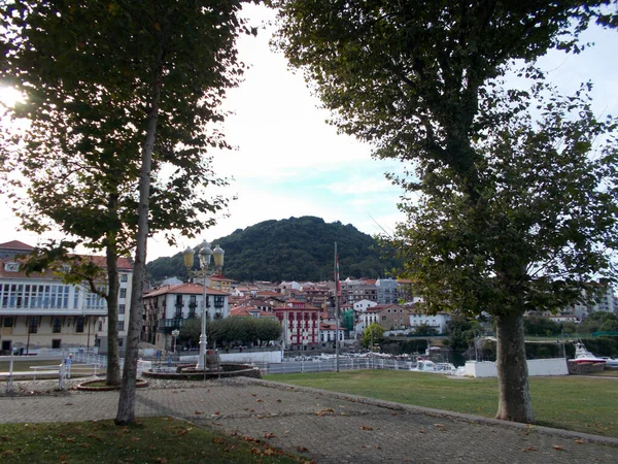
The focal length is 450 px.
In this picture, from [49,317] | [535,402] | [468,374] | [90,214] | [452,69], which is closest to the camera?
[90,214]

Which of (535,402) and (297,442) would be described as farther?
(535,402)

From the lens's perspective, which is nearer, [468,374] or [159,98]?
[159,98]

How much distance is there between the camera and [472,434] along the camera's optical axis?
718cm

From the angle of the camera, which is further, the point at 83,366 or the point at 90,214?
the point at 83,366

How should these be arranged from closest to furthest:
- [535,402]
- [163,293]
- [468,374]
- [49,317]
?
[535,402]
[468,374]
[49,317]
[163,293]

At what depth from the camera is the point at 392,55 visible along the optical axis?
33.9 ft

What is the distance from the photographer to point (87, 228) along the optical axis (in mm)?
7312

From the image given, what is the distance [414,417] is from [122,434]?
5174mm

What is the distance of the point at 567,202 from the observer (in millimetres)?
8352

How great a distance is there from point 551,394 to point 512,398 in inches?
371

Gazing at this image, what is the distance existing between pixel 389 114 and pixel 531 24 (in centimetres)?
340

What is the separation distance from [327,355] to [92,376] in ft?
190

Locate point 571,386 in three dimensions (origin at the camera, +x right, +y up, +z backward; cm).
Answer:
(1203, -707, -2053)

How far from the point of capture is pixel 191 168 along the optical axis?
9.44m

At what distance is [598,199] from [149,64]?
8.53 meters

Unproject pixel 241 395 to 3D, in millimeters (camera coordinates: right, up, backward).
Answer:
(-1631, -3948, -10820)

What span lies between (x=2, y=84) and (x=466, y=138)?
878cm

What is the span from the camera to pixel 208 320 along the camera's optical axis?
66.9m

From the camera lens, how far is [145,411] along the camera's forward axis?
8461mm

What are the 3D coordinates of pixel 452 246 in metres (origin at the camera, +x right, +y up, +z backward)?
(2.78, -0.29, -8.66)

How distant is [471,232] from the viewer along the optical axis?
8438mm

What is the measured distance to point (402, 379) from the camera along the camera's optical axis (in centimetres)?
2264
